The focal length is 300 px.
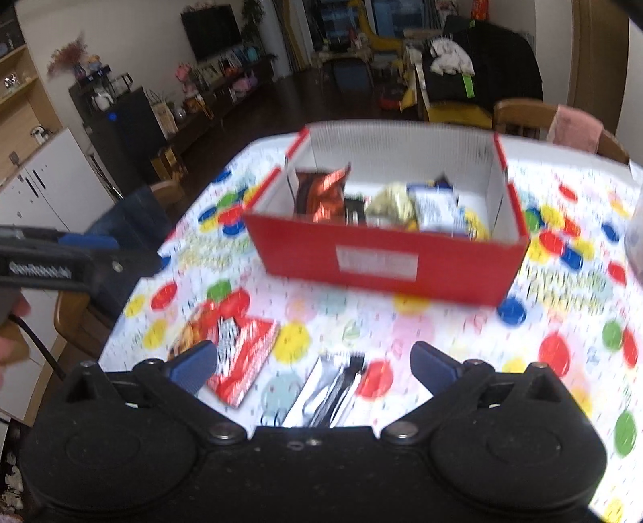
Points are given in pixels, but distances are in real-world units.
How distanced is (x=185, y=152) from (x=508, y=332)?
301.8 cm

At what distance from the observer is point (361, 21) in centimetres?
320.5

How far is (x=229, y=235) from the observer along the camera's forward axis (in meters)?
0.453

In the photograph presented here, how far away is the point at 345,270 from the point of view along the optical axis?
316 mm

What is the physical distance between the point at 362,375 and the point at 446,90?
6.188 feet

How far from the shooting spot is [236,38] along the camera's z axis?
3094 millimetres

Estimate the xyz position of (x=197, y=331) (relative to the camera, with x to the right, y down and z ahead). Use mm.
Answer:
(-131, 64, 309)

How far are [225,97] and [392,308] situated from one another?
3.455m

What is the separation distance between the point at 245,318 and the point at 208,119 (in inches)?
117.55

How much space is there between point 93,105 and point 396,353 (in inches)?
98.95

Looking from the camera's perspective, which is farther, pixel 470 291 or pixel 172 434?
pixel 470 291

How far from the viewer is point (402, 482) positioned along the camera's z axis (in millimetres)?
42

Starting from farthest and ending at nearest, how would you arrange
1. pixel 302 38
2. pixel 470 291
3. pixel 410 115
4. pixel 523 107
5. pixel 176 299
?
pixel 302 38 > pixel 410 115 > pixel 523 107 > pixel 176 299 > pixel 470 291

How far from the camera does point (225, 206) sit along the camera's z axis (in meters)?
0.511

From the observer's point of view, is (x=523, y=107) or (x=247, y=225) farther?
(x=523, y=107)

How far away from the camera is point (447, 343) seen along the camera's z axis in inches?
10.90

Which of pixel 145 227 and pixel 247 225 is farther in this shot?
pixel 145 227

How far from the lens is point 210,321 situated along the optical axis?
1.040 feet

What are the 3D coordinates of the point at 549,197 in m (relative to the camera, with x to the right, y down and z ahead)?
(0.388, -0.127, 0.372)

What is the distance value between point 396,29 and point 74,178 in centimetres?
450.5

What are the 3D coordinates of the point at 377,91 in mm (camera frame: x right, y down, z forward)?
(669, -1948, 2730)

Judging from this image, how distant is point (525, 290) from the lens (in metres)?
0.289

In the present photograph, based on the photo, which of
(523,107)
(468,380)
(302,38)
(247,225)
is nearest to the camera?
(468,380)
